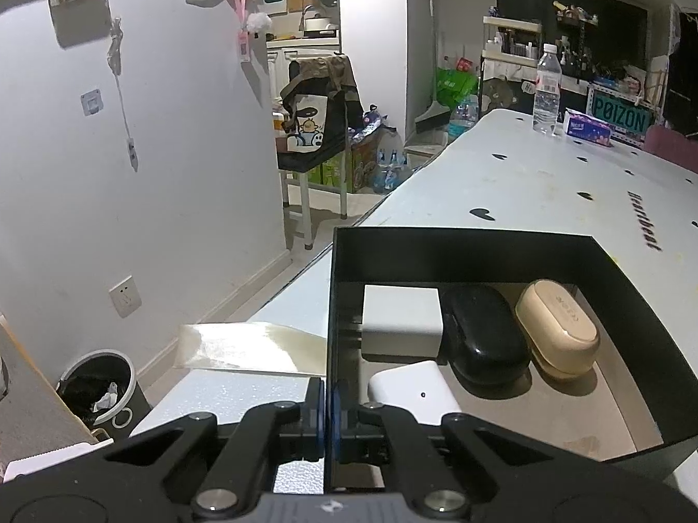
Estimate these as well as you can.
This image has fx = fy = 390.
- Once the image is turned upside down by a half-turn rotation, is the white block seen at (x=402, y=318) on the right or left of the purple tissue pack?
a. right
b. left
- a
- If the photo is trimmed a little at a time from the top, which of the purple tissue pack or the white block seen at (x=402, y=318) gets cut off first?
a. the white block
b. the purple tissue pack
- b
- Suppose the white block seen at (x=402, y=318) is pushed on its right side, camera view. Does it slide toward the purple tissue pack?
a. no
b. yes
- a
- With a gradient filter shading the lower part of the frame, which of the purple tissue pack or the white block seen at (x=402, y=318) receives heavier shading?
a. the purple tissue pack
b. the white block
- b
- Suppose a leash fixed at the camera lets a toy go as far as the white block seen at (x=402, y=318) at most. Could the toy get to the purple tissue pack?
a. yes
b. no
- b
